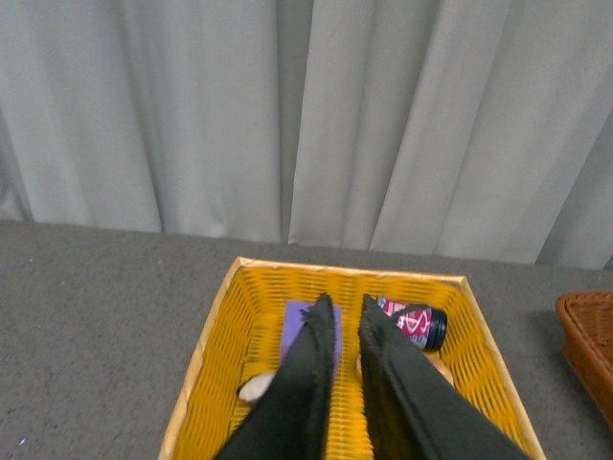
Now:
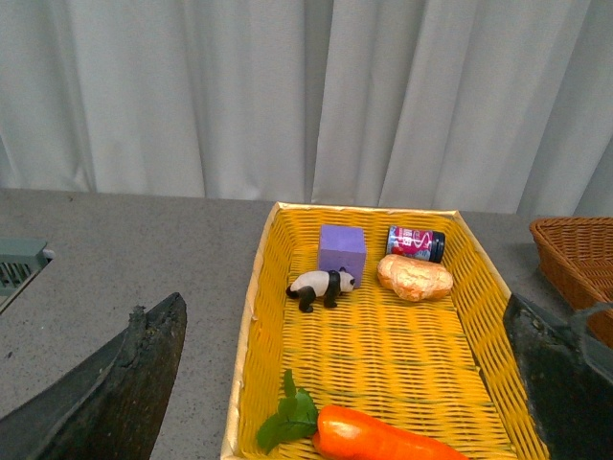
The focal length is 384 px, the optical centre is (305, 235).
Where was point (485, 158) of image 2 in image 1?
[502, 200]
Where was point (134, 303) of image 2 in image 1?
[38, 402]
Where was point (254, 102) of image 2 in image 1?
[214, 125]
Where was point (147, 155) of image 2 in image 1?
[88, 183]
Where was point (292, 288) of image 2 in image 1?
[241, 397]
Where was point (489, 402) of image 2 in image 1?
out of view
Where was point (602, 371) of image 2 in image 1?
on the gripper
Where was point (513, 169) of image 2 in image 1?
[537, 213]
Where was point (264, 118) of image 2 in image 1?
[228, 145]
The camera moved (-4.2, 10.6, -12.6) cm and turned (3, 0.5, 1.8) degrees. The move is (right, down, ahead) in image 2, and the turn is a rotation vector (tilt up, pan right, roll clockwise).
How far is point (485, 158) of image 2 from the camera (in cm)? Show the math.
In image 1: (502, 200)
Lens distortion: small
Corrected for the turn = (502, 200) rotated by (-3, -0.5, -1.8) degrees = (496, 214)
Disparity in y = 214 - 158 = 56 px
Pixels from centre = 214 - 235 = -21 px
Depth = (focal length × move down - pixels from centre × move ahead) / disparity = (384 × 10.6 - (-21) × (-12.6)) / 56 = (4070.4 - 264.6) / 56 = 3805.8 / 56 = 68.0 cm
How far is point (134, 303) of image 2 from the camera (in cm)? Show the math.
In image 1: (38, 402)
Lens distortion: small
Corrected for the turn = (38, 402) rotated by (-3, -0.5, -1.8) degrees = (32, 436)
Disparity in y = 436 - 303 = 133 px
Pixels from centre = 436 - 235 = 201 px
Depth = (focal length × move down - pixels from centre × move ahead) / disparity = (384 × 10.6 - 201 × (-12.6)) / 133 = (4070.4 - (-2532.6)) / 133 = 6603 / 133 = 49.6 cm
